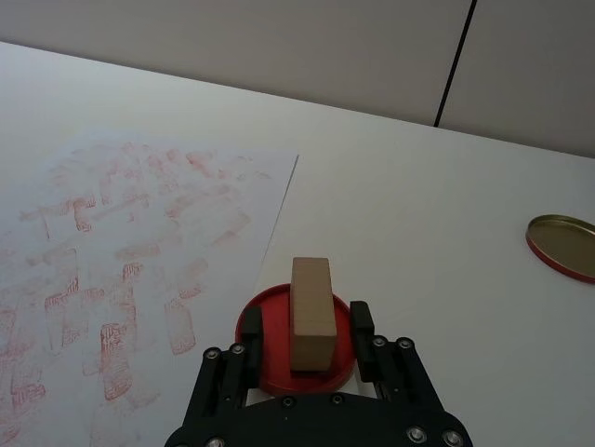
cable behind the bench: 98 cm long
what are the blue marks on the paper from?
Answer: The marks on the paper are red, not blue, and they look like stamp prints.
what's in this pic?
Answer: A black gripper is around a tan rectangular block on a round red pad or tin, on a white table with a paper covered in faint red marks and a round gold-and-red lid off to the right.
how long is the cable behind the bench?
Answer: 98 cm
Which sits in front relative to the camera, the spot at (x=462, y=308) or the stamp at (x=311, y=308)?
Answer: the stamp at (x=311, y=308)
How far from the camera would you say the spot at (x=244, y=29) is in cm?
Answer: approx. 43.2 cm
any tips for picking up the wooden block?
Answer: Grip it by its two long sides and lift it straight up so it doesn't smear red on the table.
